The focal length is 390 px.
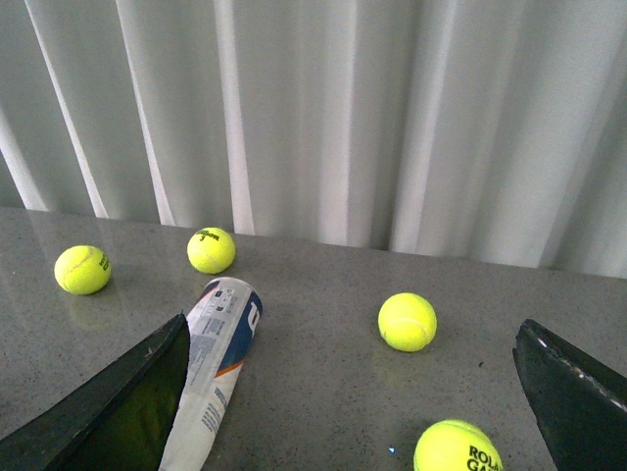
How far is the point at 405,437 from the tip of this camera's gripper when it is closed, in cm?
32.8

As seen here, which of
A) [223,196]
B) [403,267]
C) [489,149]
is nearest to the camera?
[489,149]

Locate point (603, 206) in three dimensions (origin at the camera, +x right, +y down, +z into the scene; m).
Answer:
(0.436, -0.051, 0.582)

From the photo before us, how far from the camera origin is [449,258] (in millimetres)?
649

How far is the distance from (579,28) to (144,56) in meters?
0.570

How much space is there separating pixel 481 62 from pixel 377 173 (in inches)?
8.11

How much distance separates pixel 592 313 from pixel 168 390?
61.4 cm

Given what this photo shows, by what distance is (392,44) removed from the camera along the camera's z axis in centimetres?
51.3

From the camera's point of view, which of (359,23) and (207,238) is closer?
(359,23)

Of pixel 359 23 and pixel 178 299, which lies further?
pixel 178 299

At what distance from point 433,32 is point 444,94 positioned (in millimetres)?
77

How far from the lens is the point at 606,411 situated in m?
0.072

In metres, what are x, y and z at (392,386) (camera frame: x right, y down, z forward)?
(0.085, 0.158, 0.423)

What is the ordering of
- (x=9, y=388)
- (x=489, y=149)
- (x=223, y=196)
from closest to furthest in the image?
(x=9, y=388), (x=489, y=149), (x=223, y=196)

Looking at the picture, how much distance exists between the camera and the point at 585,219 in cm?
60.4

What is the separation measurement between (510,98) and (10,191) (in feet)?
3.013

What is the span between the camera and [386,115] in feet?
1.865

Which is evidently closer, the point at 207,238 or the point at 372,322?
the point at 372,322

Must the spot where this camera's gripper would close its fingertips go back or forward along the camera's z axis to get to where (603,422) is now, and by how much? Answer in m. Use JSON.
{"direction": "back", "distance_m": 0.027}

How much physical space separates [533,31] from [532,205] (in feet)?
0.780

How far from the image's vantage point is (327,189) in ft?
2.084

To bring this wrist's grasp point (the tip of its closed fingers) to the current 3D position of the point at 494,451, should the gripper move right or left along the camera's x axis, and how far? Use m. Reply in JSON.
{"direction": "right", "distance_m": 0.133}

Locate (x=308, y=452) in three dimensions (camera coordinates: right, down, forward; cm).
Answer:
(-0.6, 19.6, 35.9)

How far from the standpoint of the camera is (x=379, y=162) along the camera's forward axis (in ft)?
1.995

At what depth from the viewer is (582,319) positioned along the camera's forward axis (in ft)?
1.718

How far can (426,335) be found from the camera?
43.8cm

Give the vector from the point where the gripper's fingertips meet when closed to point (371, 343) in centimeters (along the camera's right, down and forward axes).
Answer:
(6.3, 10.4, 37.7)
